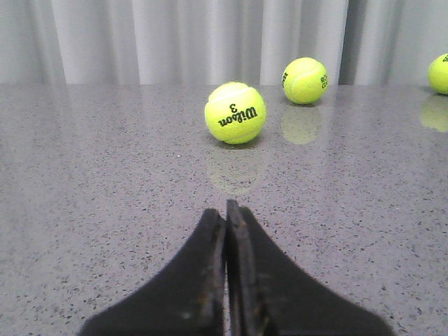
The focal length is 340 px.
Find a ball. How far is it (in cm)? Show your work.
Position in the image: (235, 108)
Opposite edges: (208, 100), (262, 127)
Apparent span = sqrt((262 - 208)^2 + (127 - 100)^2) = 60 px
True span ≈ 6.6 cm
Depth = focal length * true span / apparent span = 340 * 6.6 / 60 = 37.4 cm
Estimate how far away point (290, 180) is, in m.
0.313
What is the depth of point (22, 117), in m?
0.495
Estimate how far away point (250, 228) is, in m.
0.099
